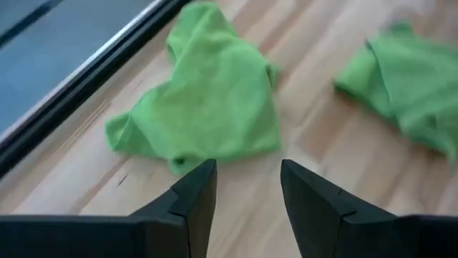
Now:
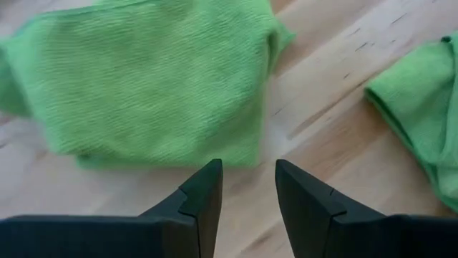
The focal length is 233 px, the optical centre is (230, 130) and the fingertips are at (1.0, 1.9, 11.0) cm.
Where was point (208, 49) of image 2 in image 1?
[234, 85]
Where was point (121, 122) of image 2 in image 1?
[198, 138]
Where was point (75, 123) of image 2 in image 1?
[175, 142]
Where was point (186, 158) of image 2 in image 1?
[238, 151]
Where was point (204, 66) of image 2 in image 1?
[235, 95]
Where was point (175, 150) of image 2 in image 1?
[231, 148]
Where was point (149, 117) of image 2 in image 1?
[212, 132]
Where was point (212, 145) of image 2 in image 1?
[251, 140]
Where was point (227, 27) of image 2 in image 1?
[241, 72]
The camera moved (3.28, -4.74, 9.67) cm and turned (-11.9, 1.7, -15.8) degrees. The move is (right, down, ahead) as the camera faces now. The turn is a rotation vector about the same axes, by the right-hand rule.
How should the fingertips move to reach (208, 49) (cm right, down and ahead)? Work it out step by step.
Same point in image 1: (234, 85)
Lens distortion: small
Corrected for the turn = (234, 85) rotated by (11.9, -1.7, 15.8) degrees = (247, 35)
Parallax in x = 247 − 208 = 39 px
Pixels from centre = 247 − 230 = 17 px
Depth = (focal length × move right − pixels from centre × move ahead) ÷ parallax = (233 × 3.28 − 17 × 9.67) ÷ 39 = (764.24 − 164.39) ÷ 39 = 599.85 ÷ 39 = 15.4 cm
Right of the camera = (x − centre x) × depth ÷ focal length = (208 − 230) × 15.4 ÷ 233 = -1.5 cm
Down from the camera = (y − centre y) × depth ÷ focal length = (49 − 130) × 15.4 ÷ 233 = -5.4 cm
From the fingertips = (right, down, depth) − fingertips = (-1.5, -5.4, 15.4) − (1.0, 1.9, 11.0) = (-2.5, -7.3, 4.4) cm
Would the fingertips close on that exact spot? no
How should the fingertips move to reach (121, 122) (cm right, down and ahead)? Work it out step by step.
Same point in image 1: (198, 138)
Lens distortion: small
Corrected for the turn = (198, 138) rotated by (11.9, -1.7, 15.8) degrees = (196, 79)
Parallax in x = 196 − 121 = 75 px
Pixels from centre = 196 − 230 = -34 px
Depth = (focal length × move right − pixels from centre × move ahead) ÷ parallax = (233 × 3.28 − (-34) × 9.67) ÷ 75 = (764.24 − (-328.78)) ÷ 75 = 1093.02 ÷ 75 = 14.6 cm
Right of the camera = (x − centre x) × depth ÷ focal length = (121 − 230) × 14.6 ÷ 233 = -6.8 cm
Down from the camera = (y − centre y) × depth ÷ focal length = (122 − 130) × 14.6 ÷ 233 = -0.5 cm
From the fingertips = (right, down, depth) − fingertips = (-6.8, -0.5, 14.6) − (1.0, 1.9, 11.0) = (-7.8, -2.4, 3.6) cm
Would the fingertips close on that exact spot? no
